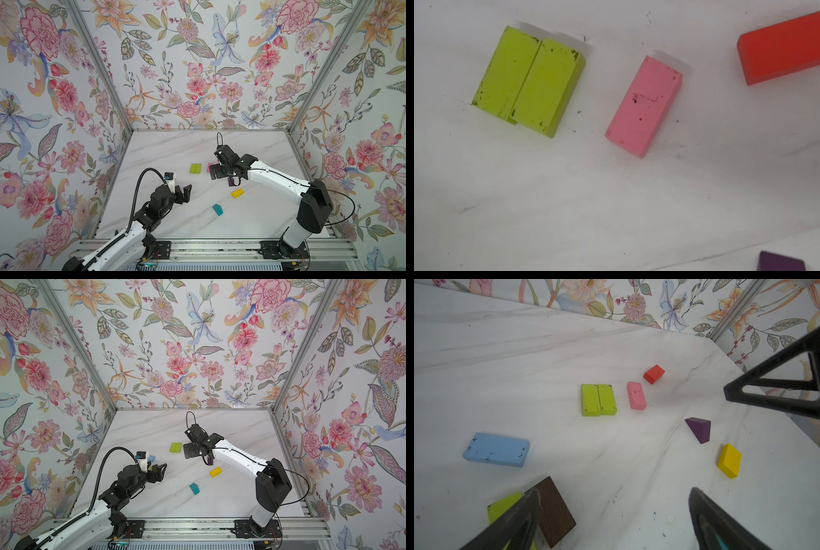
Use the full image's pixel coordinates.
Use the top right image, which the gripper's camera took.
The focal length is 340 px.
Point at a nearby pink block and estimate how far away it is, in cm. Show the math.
Position in the image: (643, 106)
Endpoints: (623, 148), (667, 64)
Size in pixels = √((667 − 623)² + (148 − 64)²) = 95 px
Real size ≈ 6.1 cm
Distance from the camera = focal length × real size ÷ size in pixels = 340 × 6.1 ÷ 95 = 21.8 cm
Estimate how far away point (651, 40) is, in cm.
25.0
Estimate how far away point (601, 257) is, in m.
0.24
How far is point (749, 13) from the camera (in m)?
0.24
